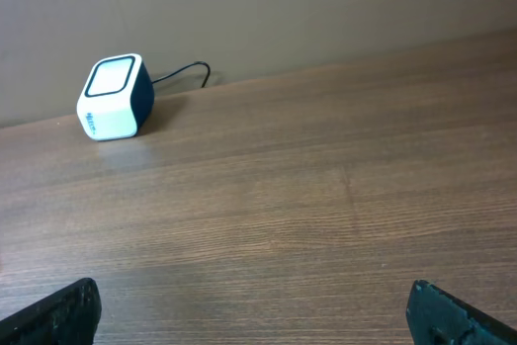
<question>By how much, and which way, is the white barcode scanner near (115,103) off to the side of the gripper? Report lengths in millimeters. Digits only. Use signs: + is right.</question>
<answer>-201</answer>
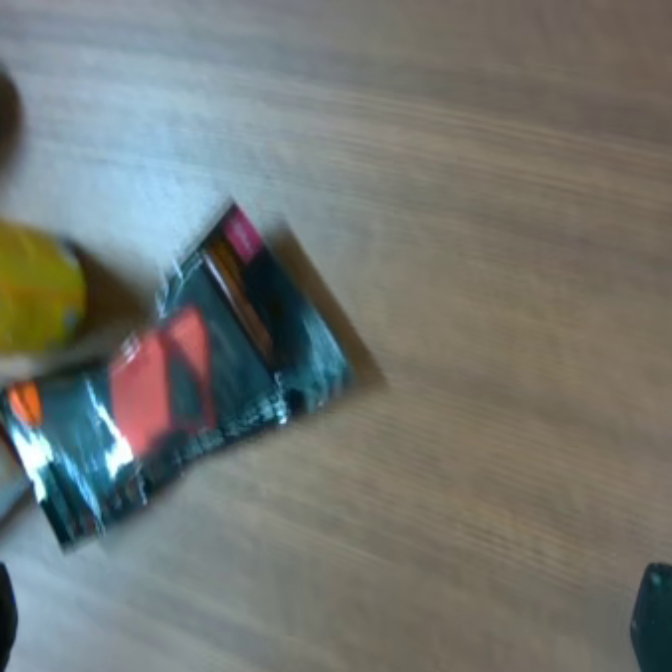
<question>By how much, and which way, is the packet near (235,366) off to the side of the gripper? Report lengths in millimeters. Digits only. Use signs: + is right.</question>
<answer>-35</answer>
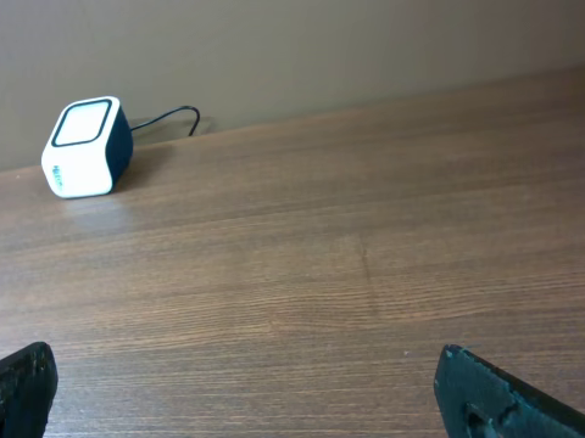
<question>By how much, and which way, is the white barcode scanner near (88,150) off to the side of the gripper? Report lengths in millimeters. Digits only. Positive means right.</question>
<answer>-193</answer>
